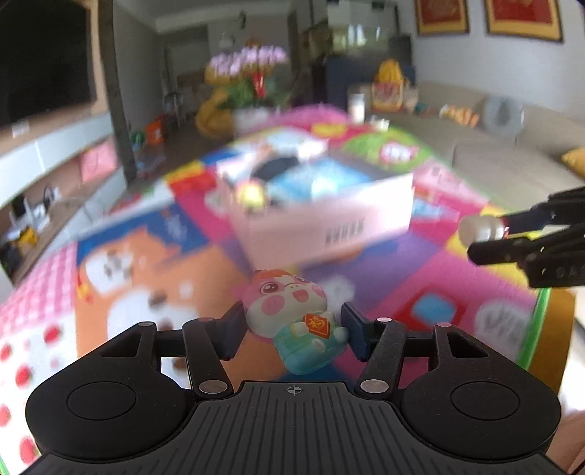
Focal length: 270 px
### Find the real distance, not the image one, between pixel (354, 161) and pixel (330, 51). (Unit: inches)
95.4in

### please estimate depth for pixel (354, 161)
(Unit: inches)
15.3in

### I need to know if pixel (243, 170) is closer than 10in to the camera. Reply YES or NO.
NO

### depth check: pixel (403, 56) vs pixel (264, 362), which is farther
pixel (403, 56)

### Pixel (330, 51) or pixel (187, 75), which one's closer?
pixel (330, 51)

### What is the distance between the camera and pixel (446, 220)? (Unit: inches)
13.2in

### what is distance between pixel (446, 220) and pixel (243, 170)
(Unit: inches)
11.9in

